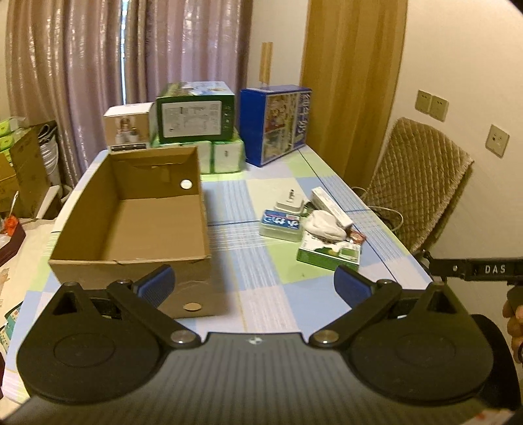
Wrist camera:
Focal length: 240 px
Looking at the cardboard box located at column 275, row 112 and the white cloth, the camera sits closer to the white cloth.
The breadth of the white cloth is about 3.3 inches.
